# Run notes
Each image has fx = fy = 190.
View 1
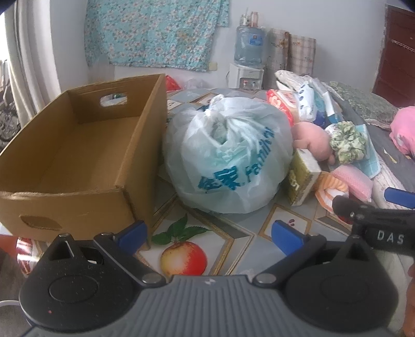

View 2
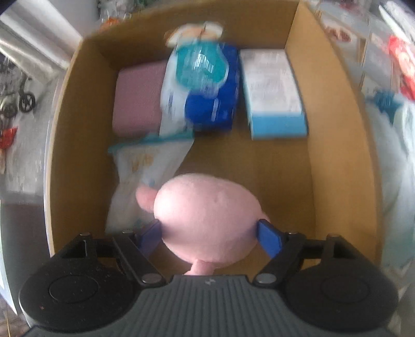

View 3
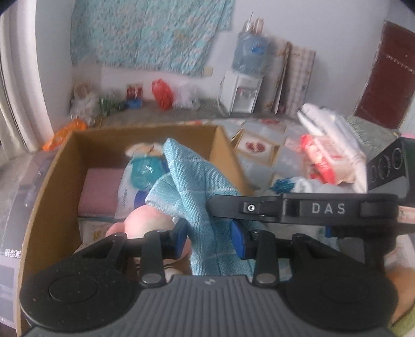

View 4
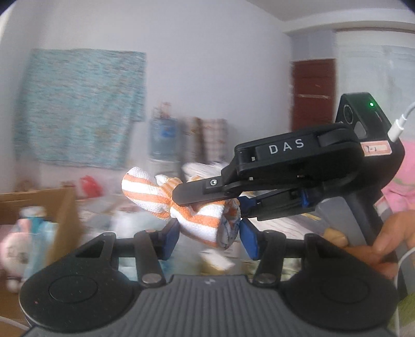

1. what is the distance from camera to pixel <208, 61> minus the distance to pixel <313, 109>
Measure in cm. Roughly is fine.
-51
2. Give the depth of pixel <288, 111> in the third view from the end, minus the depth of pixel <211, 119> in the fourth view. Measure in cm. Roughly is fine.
-184
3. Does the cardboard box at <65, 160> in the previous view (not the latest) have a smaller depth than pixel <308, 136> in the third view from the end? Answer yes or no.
No.
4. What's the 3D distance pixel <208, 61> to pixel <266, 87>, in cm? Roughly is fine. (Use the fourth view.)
93
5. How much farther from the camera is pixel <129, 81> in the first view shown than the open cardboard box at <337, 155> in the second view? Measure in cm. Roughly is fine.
24
